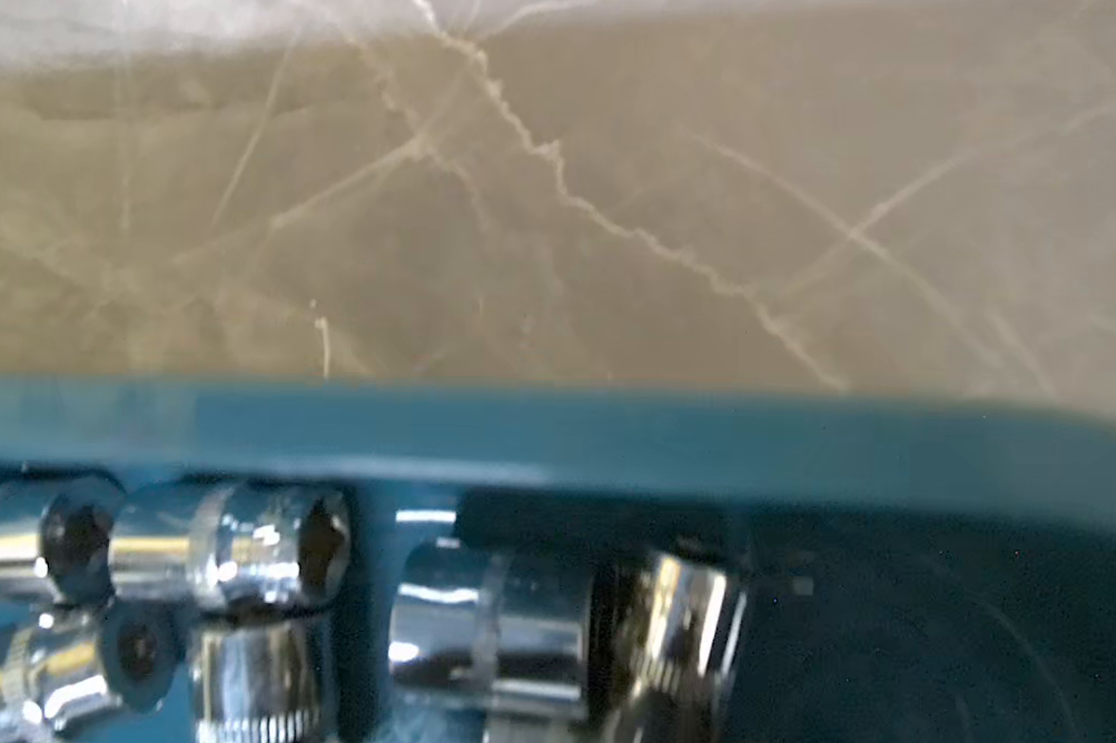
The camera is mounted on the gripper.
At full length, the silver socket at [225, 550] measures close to 0.033 m.
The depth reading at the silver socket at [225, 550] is 0.099 m.
